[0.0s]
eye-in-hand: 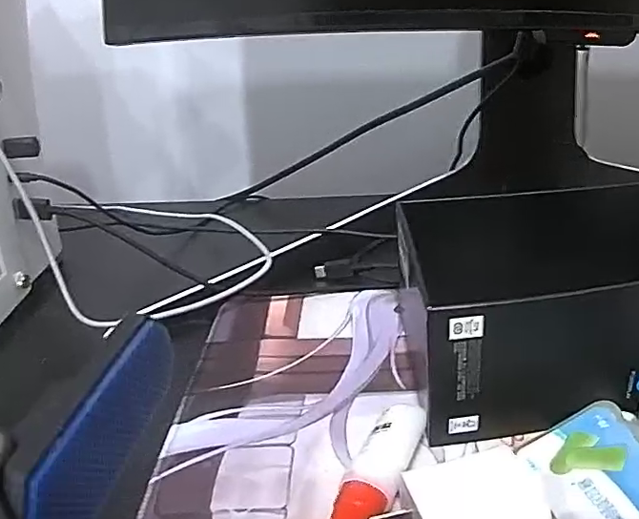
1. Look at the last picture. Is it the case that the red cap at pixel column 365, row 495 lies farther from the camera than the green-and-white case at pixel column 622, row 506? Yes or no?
yes
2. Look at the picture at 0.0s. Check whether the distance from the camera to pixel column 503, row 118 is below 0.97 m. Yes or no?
yes
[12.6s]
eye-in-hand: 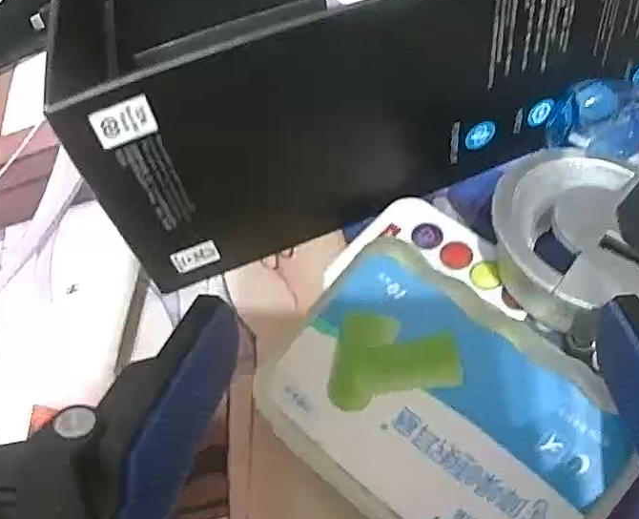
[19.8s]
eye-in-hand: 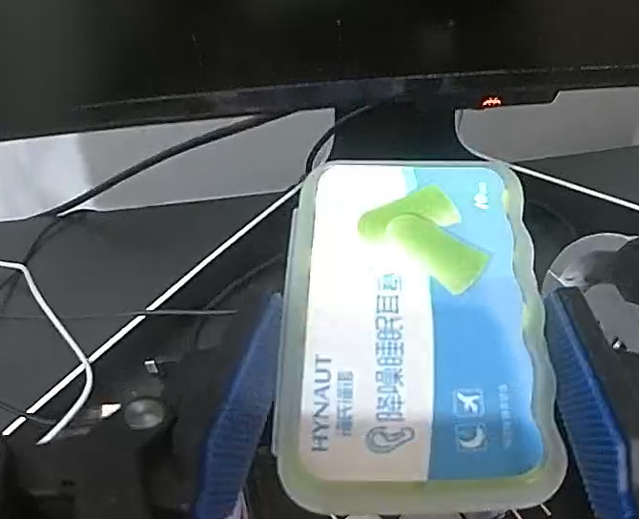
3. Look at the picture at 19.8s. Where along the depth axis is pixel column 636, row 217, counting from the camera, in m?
around 0.391 m
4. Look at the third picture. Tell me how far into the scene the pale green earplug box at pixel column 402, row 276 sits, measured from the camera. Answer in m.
around 0.118 m
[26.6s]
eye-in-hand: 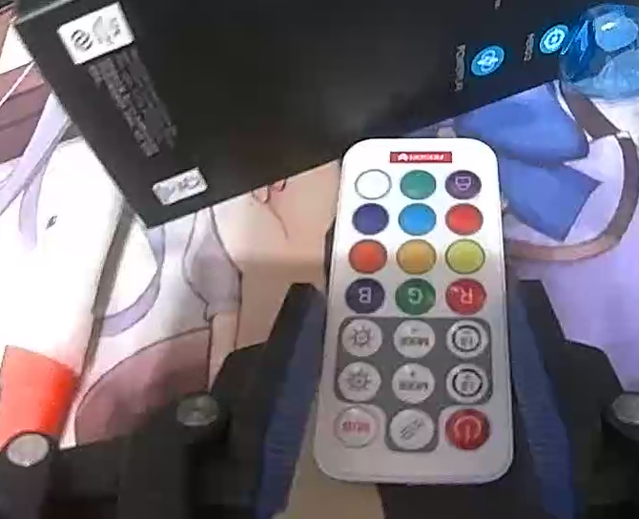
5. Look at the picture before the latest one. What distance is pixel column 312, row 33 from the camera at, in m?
around 0.203 m
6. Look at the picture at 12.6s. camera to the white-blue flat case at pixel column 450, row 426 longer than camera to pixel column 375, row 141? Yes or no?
no
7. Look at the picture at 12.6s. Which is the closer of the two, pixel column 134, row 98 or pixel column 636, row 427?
pixel column 636, row 427
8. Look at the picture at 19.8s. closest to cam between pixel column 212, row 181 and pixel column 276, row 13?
pixel column 276, row 13
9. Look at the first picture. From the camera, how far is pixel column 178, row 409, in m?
around 0.287 m
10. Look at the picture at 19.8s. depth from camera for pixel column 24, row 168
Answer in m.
around 0.589 m
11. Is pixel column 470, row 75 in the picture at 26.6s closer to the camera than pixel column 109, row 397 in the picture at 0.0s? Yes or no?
no
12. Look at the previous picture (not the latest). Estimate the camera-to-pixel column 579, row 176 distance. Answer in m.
around 0.464 m
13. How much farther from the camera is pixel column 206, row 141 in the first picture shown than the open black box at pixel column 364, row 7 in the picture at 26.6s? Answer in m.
0.592 m
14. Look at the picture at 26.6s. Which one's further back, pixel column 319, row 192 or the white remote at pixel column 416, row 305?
pixel column 319, row 192
